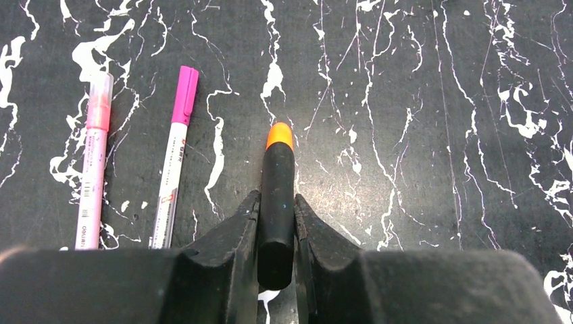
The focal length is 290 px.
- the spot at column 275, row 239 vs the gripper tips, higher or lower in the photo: lower
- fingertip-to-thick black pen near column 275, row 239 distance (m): 0.04
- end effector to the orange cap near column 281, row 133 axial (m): 0.05
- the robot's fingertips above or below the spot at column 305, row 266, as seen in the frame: above
